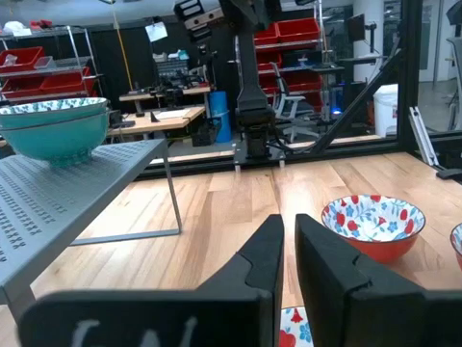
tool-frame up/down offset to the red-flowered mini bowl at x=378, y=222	0.148 m down
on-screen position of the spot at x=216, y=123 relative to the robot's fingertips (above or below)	above
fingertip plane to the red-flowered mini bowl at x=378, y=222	0.282 m
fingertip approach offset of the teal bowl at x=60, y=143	0.233 m
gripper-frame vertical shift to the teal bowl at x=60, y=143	0.025 m down
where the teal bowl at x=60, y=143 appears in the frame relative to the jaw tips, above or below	above
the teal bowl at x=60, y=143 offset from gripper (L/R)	0.232 m left
